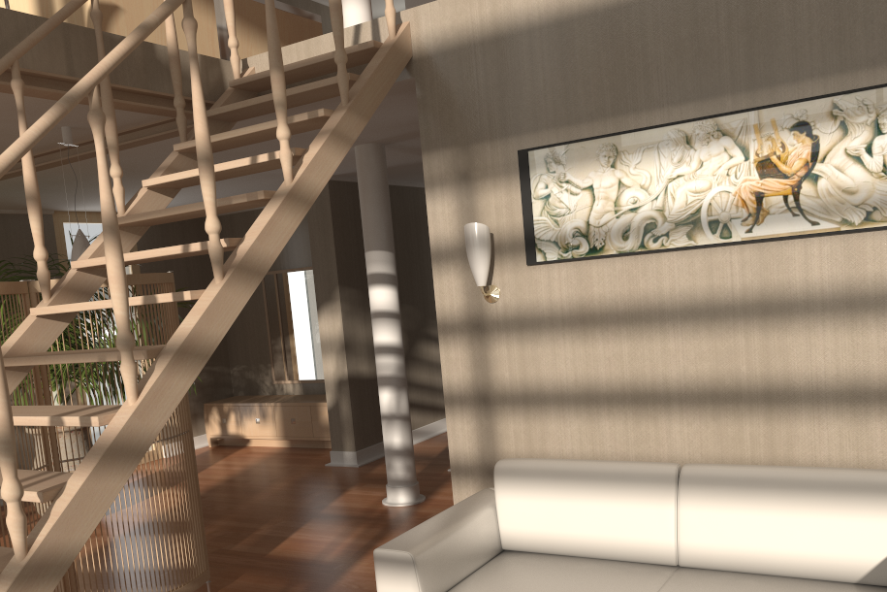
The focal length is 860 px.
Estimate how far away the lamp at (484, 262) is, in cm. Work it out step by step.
Edge pixels: (477, 222), (488, 302)
Real span ≈ 35.6 cm
Span in pixels = √((488 − 477)² + (302 − 222)²) = 81 px
Distance from the camera = focal length × real span / span in pixels = 860 × 35.6 / 81 = 378.0 cm
